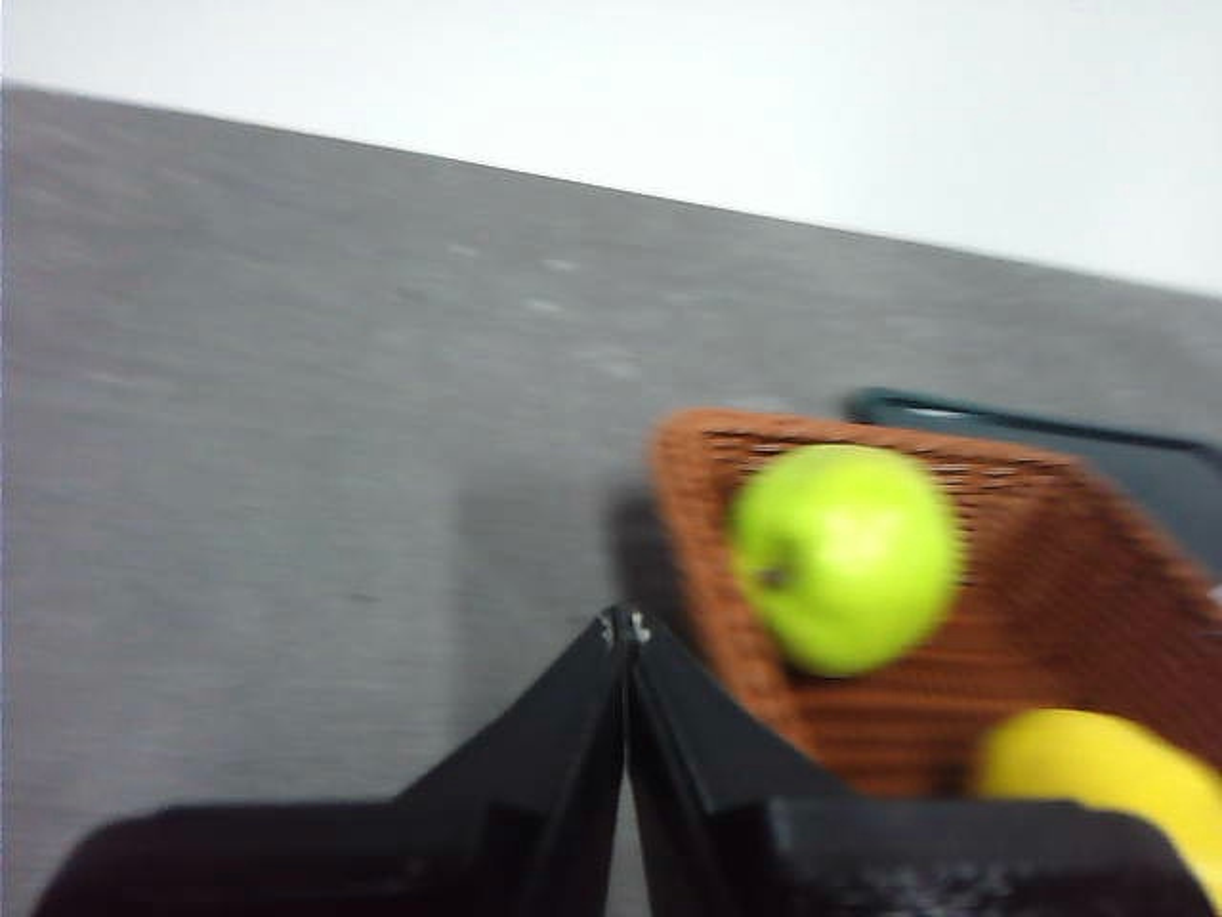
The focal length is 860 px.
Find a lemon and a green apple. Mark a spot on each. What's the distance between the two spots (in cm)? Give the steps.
Lemon: pixel (1106, 770), depth ~ 21.5 cm
Green apple: pixel (844, 554), depth ~ 25.0 cm
Gap across the image ~ 7.4 cm
Depth gap = 25.0 - 21.5 = 3.5 cm
Total distance = sqrt(gap across the image**2 + depth gap**2) = sqrt(7.4**2 + 3.5**2) = 8.2 cm
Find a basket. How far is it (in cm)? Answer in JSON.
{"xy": [1070, 595], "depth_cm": 33.3}
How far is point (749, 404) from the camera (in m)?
0.471
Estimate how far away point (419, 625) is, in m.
0.284
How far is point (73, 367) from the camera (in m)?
0.353
